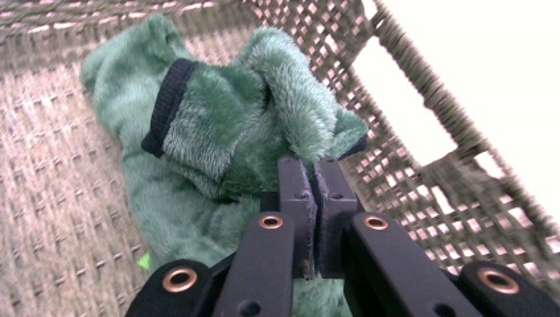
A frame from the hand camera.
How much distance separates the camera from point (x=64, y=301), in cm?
Roughly 16.8 cm.
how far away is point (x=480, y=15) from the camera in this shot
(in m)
Roughly 0.388 m from the viewpoint.
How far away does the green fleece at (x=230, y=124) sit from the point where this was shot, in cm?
About 12.7 cm from the camera.
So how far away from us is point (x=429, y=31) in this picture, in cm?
Close to 34.9 cm.
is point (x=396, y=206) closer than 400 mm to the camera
yes
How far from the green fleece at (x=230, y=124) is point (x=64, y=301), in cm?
Best guess: 15.2 cm.
